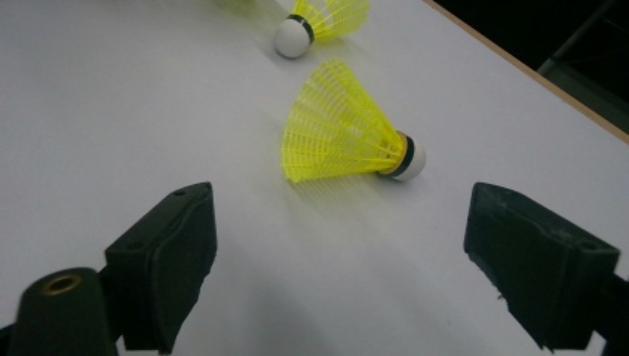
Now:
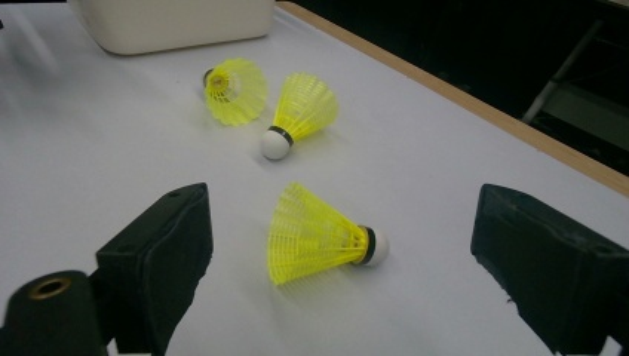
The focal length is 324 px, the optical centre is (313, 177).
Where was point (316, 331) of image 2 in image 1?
[338, 240]
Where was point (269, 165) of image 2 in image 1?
[283, 62]
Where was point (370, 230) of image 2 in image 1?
[408, 138]
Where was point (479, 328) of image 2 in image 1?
hidden
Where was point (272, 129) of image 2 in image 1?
[292, 18]
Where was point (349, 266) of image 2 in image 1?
[375, 176]
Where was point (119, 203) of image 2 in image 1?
[97, 70]
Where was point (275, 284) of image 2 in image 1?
[289, 182]
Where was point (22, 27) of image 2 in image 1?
out of view
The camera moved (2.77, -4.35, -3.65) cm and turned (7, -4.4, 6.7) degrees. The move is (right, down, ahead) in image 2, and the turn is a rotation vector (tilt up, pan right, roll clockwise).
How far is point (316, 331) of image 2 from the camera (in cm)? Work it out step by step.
In image 1: (338, 240)
Lens distortion: small
Corrected for the turn = (338, 240) rotated by (-7, 4.4, -6.7) degrees = (374, 278)
Shift in x = 374 - 316 = 58 px
Pixels from centre = 374 - 313 = 61 px
Depth = (focal length * move right - pixels from centre * move ahead) / shift = (324 * 2.77 - 61 * (-3.65)) / 58 = (897.48 - (-222.65)) / 58 = 1120.13 / 58 = 19.3 cm
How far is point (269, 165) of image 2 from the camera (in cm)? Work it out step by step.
In image 1: (283, 62)
Lens distortion: small
Corrected for the turn = (283, 62) rotated by (-7, 4.4, -6.7) degrees = (298, 108)
Shift in y = 108 - 165 = -57 px
Pixels from centre = 108 - 177 = -69 px
Depth = (focal length * move down - pixels from centre * move ahead) / shift = (324 * (-4.35) - (-69) * (-3.65)) / (-57) = (-1409.4 - 251.85) / (-57) = -1661.25 / (-57) = 29.1 cm
